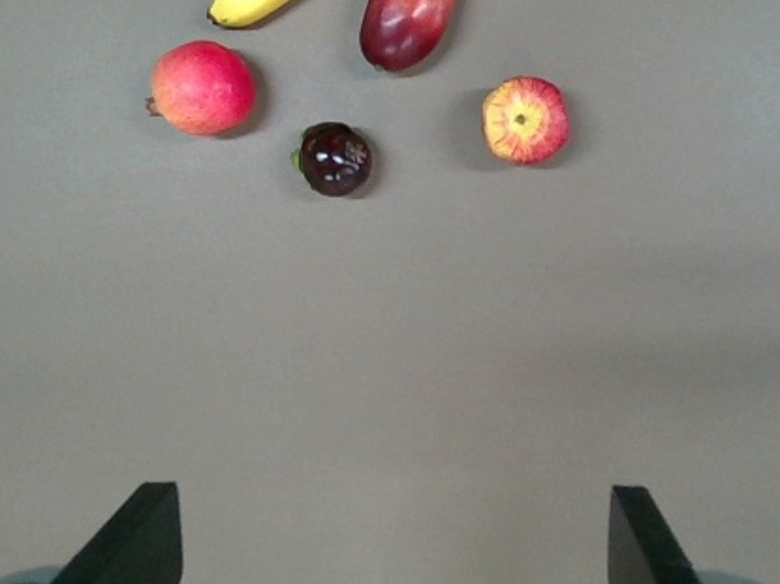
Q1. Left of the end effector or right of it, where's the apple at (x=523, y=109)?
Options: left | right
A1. right

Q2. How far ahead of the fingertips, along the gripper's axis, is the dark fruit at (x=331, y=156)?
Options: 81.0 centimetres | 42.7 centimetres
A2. 42.7 centimetres

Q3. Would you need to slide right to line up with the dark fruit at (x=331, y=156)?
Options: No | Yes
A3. No

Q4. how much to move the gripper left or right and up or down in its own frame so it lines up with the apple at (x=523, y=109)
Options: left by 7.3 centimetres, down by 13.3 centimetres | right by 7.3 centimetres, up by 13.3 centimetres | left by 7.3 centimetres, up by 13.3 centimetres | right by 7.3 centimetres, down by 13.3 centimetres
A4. right by 7.3 centimetres, up by 13.3 centimetres

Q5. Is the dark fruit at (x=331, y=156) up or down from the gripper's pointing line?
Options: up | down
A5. up

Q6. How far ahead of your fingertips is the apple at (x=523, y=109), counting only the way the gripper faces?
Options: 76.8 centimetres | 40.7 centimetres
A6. 40.7 centimetres

